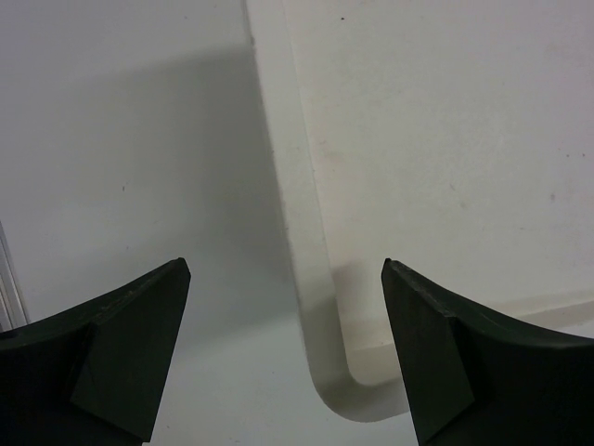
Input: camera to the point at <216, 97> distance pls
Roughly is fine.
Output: I'd estimate 16 inches.
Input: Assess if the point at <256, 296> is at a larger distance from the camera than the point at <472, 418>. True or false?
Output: true
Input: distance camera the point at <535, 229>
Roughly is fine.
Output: Roughly 7 inches.
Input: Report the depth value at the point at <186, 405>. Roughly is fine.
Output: It's about 16 inches away.
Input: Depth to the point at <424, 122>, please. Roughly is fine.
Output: About 7 inches from the camera.
